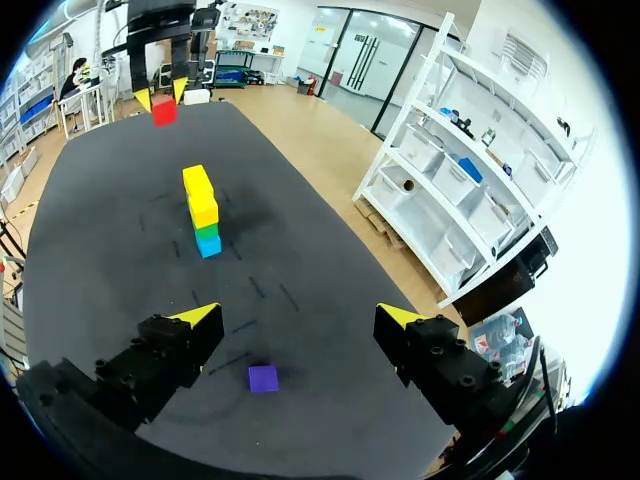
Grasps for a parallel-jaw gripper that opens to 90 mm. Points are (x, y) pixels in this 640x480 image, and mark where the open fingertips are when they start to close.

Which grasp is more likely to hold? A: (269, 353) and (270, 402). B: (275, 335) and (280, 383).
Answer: A

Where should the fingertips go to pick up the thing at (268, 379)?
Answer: [[238, 379], [282, 377]]

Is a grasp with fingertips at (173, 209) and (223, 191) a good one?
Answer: Yes

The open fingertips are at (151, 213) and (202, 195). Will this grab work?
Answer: No

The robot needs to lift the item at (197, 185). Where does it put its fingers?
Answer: [[182, 209], [219, 199]]

